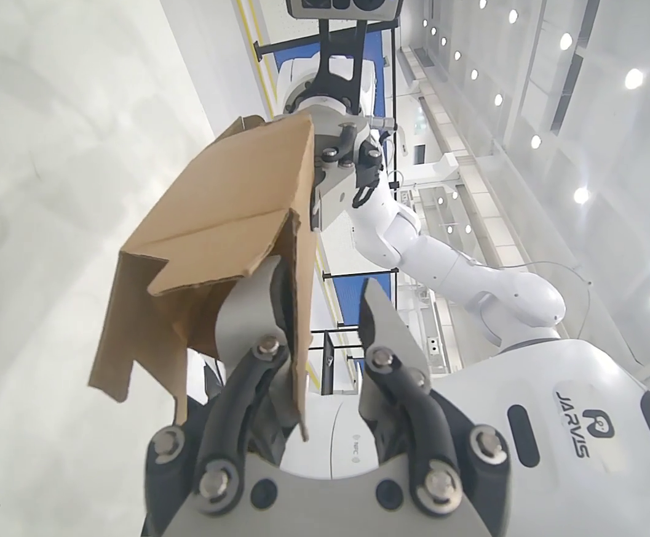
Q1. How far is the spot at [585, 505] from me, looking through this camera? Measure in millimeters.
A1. 255 mm.

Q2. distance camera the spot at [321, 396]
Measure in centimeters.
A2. Estimated at 53.2 cm.

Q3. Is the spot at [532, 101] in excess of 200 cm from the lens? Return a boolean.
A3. true

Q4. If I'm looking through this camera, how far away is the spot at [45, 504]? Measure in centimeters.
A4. Approximately 20.8 cm.

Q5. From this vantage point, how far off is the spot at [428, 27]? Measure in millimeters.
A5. Looks like 5982 mm.

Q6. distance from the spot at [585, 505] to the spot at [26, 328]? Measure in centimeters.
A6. About 54.2 cm apart.

